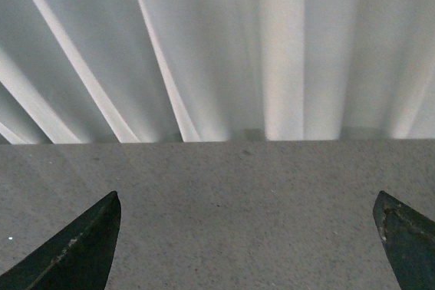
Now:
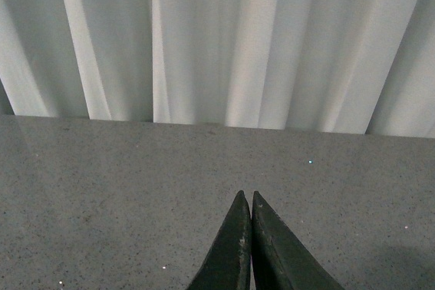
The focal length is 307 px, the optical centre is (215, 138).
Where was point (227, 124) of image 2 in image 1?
[267, 138]
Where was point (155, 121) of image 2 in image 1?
[184, 140]
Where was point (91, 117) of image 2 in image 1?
[121, 141]
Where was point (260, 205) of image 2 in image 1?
on the gripper
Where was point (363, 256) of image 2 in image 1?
out of view
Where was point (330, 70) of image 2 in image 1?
[399, 62]
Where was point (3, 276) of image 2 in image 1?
out of view
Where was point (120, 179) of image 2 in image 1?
[143, 227]
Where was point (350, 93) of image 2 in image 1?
[431, 93]
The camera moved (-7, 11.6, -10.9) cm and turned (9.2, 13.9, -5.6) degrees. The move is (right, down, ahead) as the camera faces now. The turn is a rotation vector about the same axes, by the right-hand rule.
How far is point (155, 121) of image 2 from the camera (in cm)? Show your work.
Same point in image 1: (184, 140)
Lens distortion: small
With the camera's turn undone = (184, 140) rotated by (-9.2, -13.9, 5.6) degrees = (102, 184)
Disparity in y = 184 - 121 = 63 px
Pixels from centre = 184 - 138 = 46 px
Depth = (focal length * move down - pixels from centre * move ahead) / disparity = (307 * 11.6 - 46 * (-10.9)) / 63 = (3561.2 - (-501.4)) / 63 = 4062.6 / 63 = 64.5 cm
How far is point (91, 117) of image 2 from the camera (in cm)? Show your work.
Same point in image 1: (121, 141)
Lens distortion: small
With the camera's turn undone = (121, 141) rotated by (-9.2, -13.9, 5.6) degrees = (27, 180)
Disparity in x = 27 - 91 = -64 px
Pixels from centre = 27 - 215 = -188 px
Depth = (focal length * move right - pixels from centre * move ahead) / disparity = (307 * (-7) - (-188) * (-10.9)) / (-64) = (-2149 - 2049.2) / (-64) = -4198.2 / (-64) = 65.6 cm
